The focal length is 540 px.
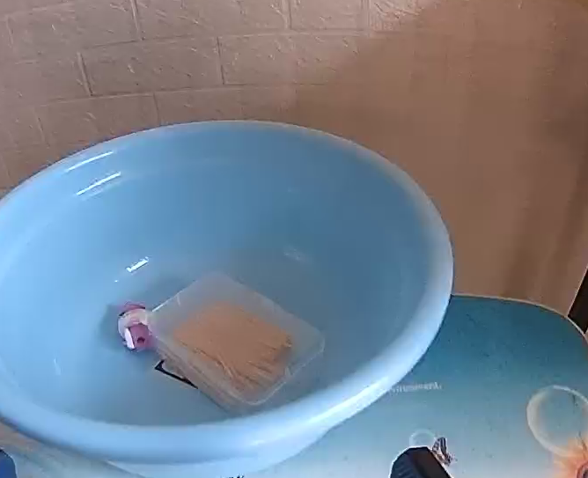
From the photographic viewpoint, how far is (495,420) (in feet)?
0.920

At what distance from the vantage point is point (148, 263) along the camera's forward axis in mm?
360

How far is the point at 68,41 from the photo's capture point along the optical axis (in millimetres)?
682

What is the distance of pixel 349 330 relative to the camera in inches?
11.64

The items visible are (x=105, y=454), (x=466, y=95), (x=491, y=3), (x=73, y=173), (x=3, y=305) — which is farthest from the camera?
(x=466, y=95)

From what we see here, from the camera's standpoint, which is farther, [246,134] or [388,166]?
[246,134]

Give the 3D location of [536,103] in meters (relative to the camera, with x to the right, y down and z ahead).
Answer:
(0.335, -0.190, 0.671)

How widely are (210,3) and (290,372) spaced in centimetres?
52.6

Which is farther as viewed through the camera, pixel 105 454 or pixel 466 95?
pixel 466 95

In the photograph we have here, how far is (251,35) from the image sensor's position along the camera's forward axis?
2.183 ft

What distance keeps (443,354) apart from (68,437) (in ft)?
0.764

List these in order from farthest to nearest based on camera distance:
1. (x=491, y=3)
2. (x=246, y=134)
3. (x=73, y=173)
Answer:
1. (x=491, y=3)
2. (x=246, y=134)
3. (x=73, y=173)

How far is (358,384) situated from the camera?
0.183m

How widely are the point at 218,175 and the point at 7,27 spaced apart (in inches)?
21.42

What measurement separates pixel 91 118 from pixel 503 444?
0.707 metres

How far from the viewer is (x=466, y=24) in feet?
2.044

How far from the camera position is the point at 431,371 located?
12.22 inches

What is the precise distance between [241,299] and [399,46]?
0.467m

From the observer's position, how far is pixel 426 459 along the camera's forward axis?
0.103m

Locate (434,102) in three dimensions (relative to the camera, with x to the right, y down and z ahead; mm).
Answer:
(191, -184, 693)

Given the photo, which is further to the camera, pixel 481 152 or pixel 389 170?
pixel 481 152

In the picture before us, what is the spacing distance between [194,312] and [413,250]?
0.441ft

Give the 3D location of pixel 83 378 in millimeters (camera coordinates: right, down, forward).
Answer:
(-125, 82, 296)
